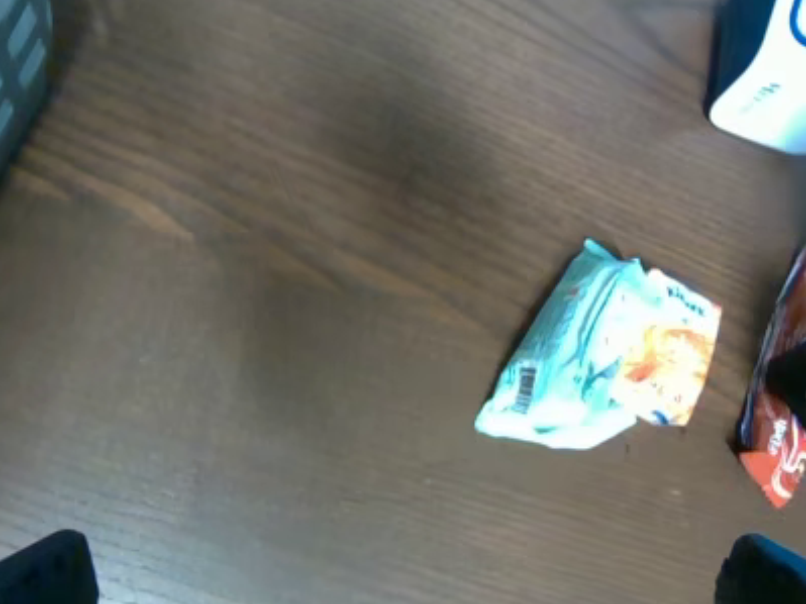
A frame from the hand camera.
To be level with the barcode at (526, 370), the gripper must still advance 9.0 inches.
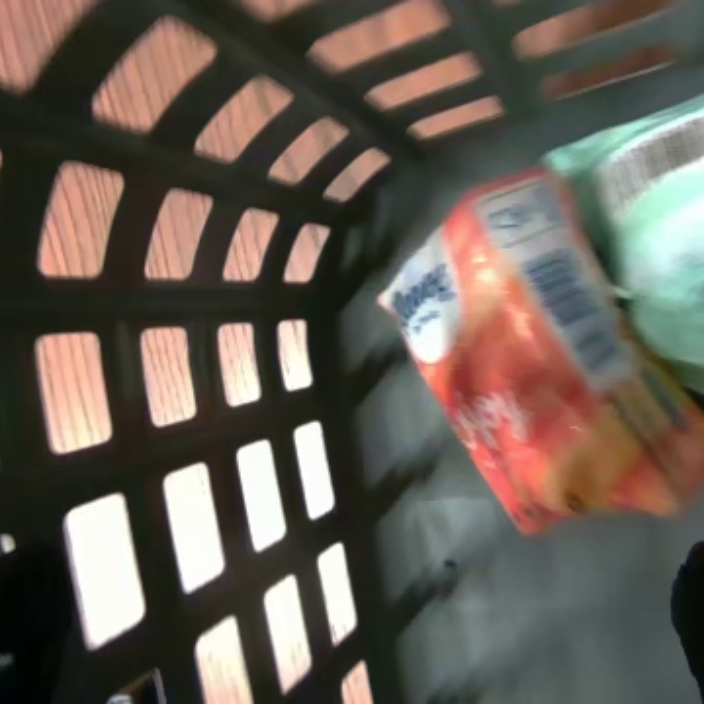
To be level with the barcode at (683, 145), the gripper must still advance 2.4 inches.
